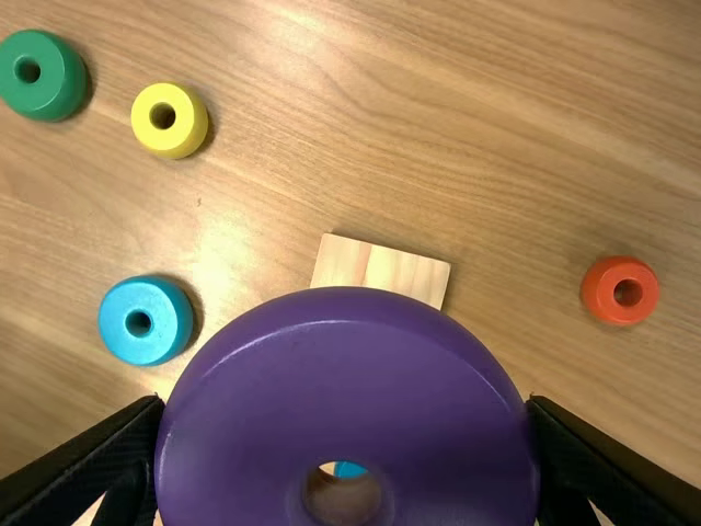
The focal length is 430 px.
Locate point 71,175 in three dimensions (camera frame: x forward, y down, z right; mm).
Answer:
(298, -63, -193)

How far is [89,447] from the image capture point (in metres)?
0.069

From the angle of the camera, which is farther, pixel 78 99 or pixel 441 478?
pixel 78 99

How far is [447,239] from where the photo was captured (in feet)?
0.927

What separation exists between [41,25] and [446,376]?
0.366m

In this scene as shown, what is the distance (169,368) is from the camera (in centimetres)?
30.3

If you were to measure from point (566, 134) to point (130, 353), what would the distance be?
32.1 cm

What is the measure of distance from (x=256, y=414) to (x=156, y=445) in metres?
0.026

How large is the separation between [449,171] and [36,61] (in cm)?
27.9

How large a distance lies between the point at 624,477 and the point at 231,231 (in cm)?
26.6

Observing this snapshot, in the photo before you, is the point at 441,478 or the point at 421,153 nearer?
the point at 441,478

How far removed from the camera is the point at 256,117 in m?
0.286

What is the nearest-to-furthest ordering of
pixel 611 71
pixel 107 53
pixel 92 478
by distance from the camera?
pixel 92 478 → pixel 611 71 → pixel 107 53

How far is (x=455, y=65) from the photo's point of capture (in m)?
0.274

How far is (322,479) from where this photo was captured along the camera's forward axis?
89 mm

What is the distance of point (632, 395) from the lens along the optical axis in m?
0.281

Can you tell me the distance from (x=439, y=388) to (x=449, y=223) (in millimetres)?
219

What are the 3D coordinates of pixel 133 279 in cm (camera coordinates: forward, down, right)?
(28.3, 1.0, -14.1)

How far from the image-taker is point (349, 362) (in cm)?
7.4

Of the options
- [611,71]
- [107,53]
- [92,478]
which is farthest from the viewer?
[107,53]

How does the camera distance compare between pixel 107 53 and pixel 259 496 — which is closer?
pixel 259 496

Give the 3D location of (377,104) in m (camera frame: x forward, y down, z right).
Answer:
(0.280, -0.106, 0.022)

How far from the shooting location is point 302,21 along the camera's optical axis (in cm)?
27.9
